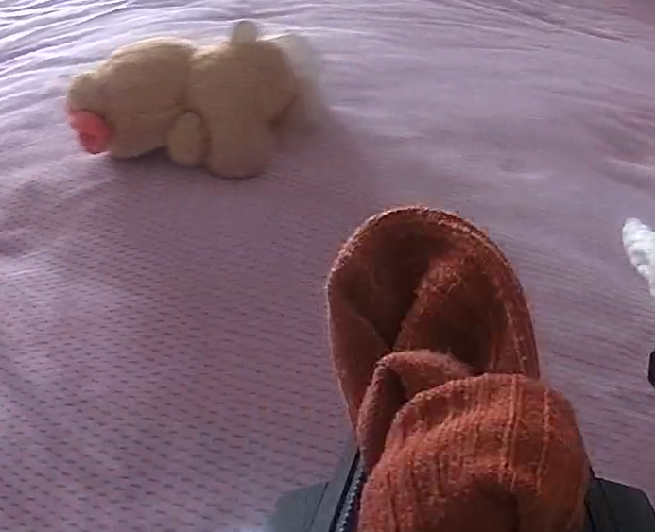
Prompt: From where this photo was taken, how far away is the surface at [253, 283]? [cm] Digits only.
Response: 24.0

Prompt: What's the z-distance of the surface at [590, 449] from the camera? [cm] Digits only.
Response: 18.2

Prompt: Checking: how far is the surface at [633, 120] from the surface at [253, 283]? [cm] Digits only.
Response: 34.6

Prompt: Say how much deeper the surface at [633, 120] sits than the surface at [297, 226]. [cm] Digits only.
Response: 14.3

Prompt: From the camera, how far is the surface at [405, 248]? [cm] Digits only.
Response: 11.7

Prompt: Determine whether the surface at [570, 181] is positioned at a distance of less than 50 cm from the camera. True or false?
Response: true

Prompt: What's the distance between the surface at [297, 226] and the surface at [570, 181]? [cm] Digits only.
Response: 16.8

